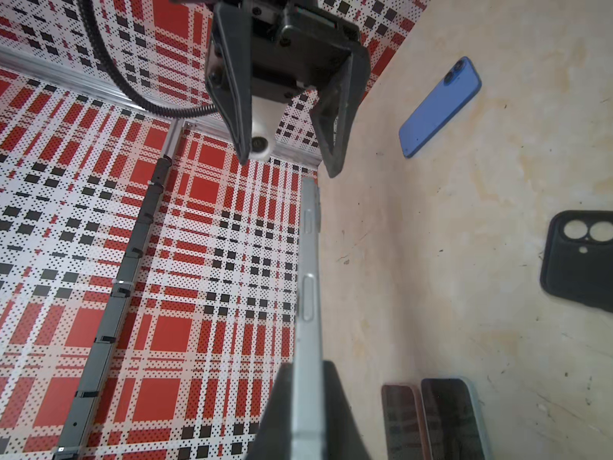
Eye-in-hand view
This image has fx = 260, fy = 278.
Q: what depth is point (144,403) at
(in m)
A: Roughly 0.510 m from the viewpoint.
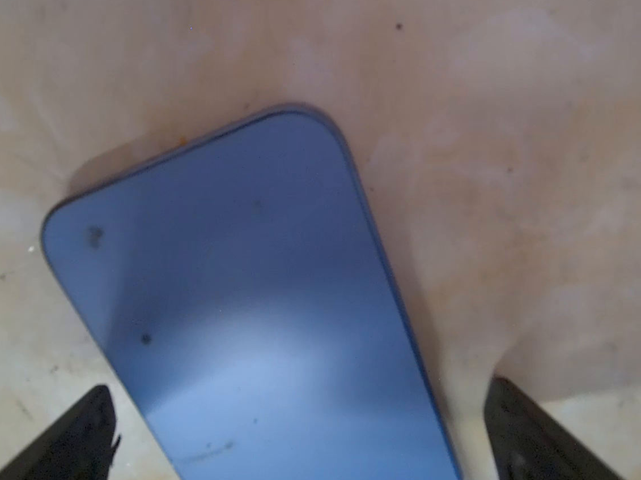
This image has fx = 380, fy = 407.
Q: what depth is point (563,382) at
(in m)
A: Roughly 0.099 m from the viewpoint.
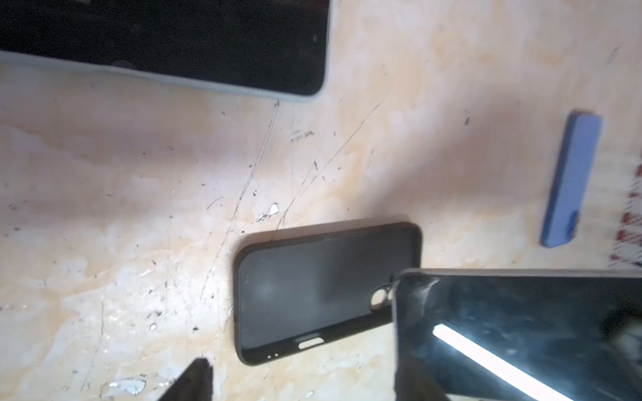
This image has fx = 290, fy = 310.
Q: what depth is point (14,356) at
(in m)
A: Roughly 0.117 m from the viewpoint.
